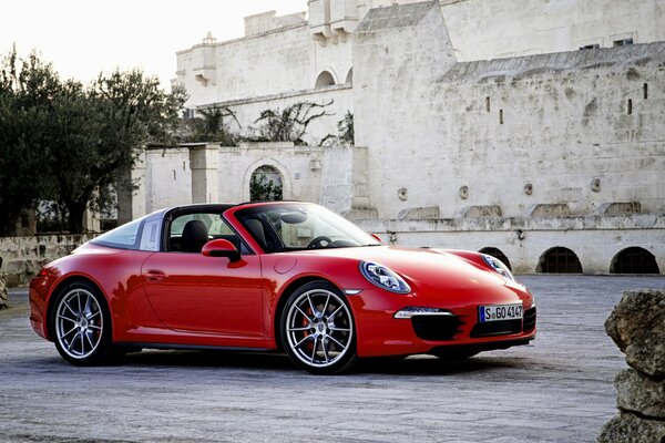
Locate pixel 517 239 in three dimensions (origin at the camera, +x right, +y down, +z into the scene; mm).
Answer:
(4090, 405, 30812)

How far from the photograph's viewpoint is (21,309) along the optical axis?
19156mm

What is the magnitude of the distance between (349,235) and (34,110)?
24.1 metres

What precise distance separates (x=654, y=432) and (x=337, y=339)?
15.1 feet

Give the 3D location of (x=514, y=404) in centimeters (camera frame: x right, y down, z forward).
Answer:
(93, 94, 709)

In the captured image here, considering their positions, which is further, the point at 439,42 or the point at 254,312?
the point at 439,42

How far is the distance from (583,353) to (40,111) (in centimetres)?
2494

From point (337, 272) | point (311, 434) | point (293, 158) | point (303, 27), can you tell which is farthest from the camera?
point (303, 27)

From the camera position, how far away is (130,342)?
33.1 feet

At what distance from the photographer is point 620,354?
989 cm

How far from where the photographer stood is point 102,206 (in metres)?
39.9

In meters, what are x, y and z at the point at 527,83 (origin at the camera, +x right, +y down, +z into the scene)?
(4.74, -3.36, 33.84)

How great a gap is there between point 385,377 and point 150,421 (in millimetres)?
2325

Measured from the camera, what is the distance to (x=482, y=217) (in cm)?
3172

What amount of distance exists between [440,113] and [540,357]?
26.4m

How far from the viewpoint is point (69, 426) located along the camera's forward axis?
666 centimetres

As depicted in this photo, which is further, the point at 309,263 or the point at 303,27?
the point at 303,27

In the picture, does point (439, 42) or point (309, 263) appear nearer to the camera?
point (309, 263)

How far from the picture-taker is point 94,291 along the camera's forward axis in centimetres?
1027

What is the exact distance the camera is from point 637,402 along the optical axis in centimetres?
459

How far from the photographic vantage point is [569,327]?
12984mm

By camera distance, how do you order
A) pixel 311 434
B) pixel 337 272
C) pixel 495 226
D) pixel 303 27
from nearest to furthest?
1. pixel 311 434
2. pixel 337 272
3. pixel 495 226
4. pixel 303 27

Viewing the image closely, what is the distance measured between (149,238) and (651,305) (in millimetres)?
6212
